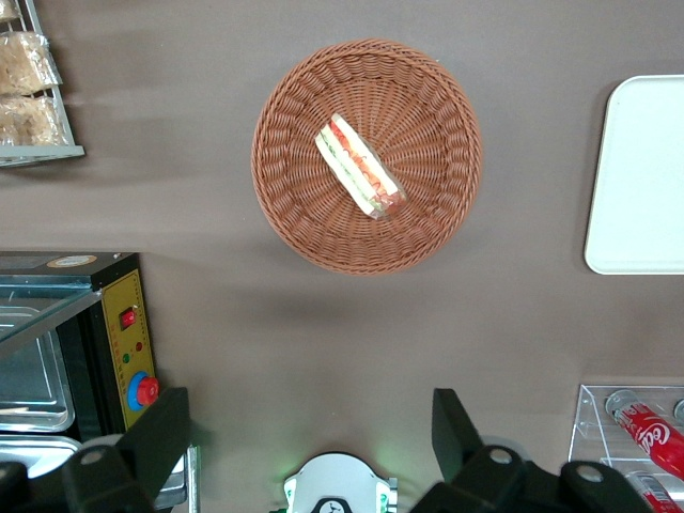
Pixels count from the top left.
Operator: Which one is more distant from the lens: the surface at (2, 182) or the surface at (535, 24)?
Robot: The surface at (2, 182).
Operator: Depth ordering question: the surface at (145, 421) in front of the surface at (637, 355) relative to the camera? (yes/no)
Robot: Yes.
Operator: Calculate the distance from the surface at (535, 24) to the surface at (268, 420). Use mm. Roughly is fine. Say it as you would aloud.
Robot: Seven hundred thirteen millimetres.
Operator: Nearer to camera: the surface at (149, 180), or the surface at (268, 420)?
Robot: The surface at (149, 180).
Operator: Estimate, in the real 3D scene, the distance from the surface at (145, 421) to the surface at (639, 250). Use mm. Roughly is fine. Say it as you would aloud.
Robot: Six hundred seventy-eight millimetres.
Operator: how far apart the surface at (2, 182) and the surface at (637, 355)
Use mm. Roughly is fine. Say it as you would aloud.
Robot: One thousand seven millimetres.
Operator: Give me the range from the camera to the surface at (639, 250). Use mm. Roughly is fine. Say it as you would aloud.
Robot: Five hundred ninety-three millimetres.
